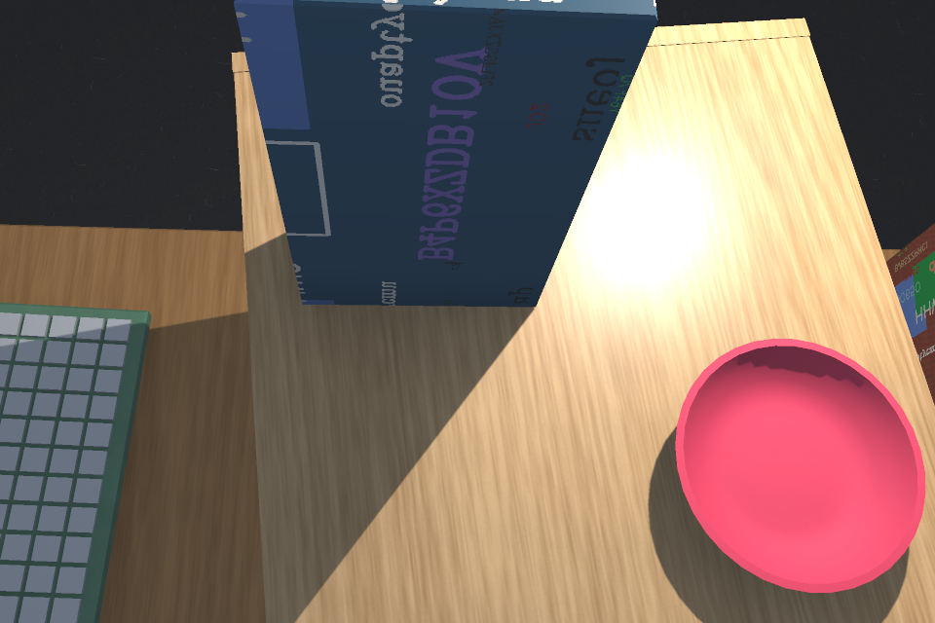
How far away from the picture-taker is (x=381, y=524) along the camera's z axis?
1.066ft

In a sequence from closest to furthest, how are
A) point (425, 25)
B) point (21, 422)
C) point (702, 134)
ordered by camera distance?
point (425, 25), point (702, 134), point (21, 422)

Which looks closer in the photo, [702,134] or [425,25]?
[425,25]

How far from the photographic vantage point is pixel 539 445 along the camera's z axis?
34.1cm

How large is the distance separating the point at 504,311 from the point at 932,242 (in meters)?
0.407

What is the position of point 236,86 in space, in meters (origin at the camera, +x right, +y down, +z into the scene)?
(-0.101, -0.099, 0.388)

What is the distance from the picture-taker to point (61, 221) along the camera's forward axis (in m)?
1.408

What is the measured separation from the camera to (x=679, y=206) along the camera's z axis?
15.17 inches

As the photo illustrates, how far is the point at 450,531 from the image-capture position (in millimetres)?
326

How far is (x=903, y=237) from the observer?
1.533 m

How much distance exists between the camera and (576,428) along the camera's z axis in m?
0.345

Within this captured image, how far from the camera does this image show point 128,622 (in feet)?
1.893

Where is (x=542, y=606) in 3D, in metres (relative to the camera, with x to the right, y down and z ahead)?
(0.027, 0.106, 0.319)

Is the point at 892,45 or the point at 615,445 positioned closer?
the point at 615,445

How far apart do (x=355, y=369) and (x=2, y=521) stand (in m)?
0.365

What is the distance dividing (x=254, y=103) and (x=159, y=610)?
363 millimetres

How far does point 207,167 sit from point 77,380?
91.0cm
